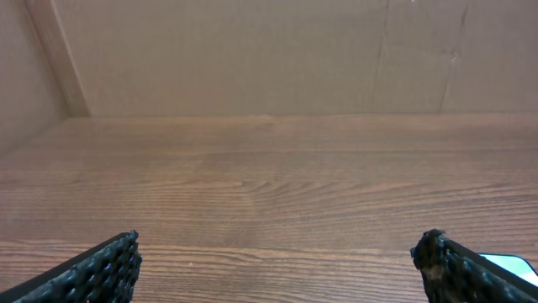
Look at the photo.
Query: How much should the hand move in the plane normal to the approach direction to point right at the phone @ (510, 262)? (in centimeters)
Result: right: 23.6 cm; down: 14.0 cm
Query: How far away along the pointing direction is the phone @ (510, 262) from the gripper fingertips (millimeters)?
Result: 120 mm
